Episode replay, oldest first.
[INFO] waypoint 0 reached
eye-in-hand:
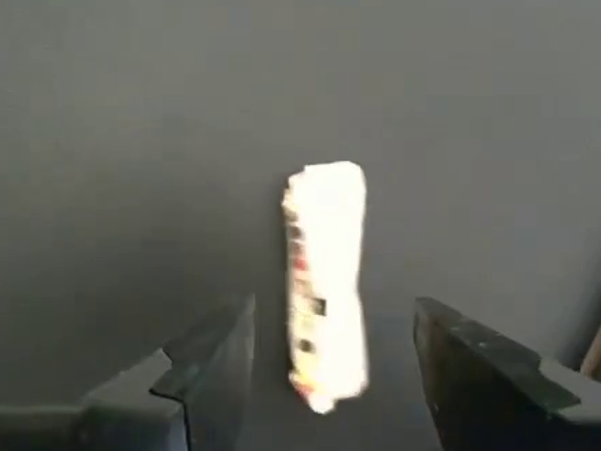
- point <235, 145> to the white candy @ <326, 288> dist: 6 cm
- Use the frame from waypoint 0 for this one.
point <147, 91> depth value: 14 cm
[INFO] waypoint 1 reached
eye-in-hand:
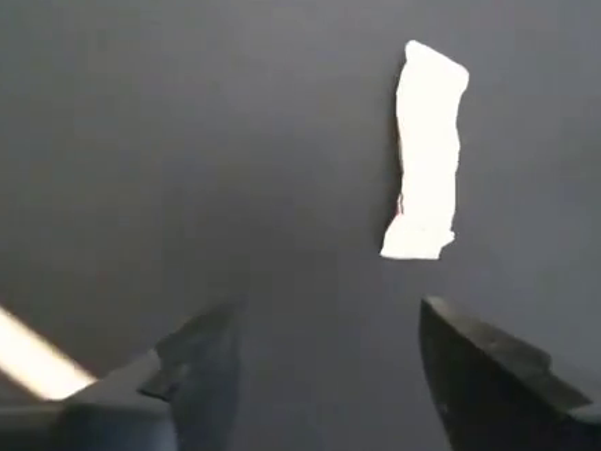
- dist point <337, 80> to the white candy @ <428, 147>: 5 cm
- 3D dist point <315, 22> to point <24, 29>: 12 cm
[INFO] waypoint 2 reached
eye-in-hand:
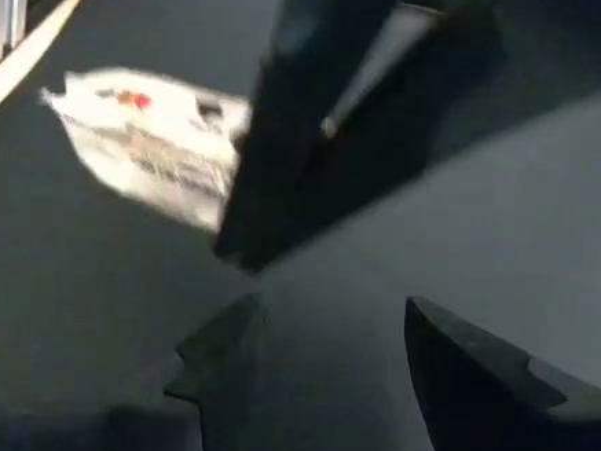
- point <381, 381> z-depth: 12 cm
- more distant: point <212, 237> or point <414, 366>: point <212, 237>
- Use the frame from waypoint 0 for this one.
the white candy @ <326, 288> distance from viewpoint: 15 cm
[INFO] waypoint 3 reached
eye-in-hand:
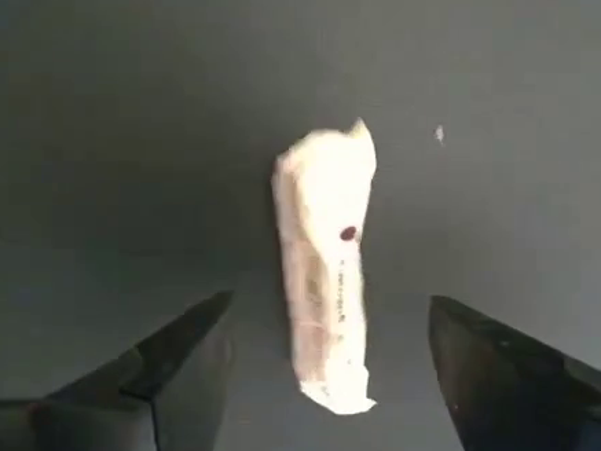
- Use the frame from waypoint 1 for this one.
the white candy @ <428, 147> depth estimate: 18 cm
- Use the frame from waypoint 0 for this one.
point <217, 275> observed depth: 15 cm
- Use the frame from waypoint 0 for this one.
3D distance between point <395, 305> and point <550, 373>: 11 cm
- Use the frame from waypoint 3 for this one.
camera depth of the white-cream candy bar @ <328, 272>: 12 cm
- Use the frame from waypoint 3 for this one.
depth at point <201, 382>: 8 cm
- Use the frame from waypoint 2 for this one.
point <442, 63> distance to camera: 6 cm
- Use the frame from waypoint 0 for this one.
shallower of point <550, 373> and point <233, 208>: point <550, 373>
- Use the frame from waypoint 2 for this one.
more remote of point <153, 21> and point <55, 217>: point <153, 21>
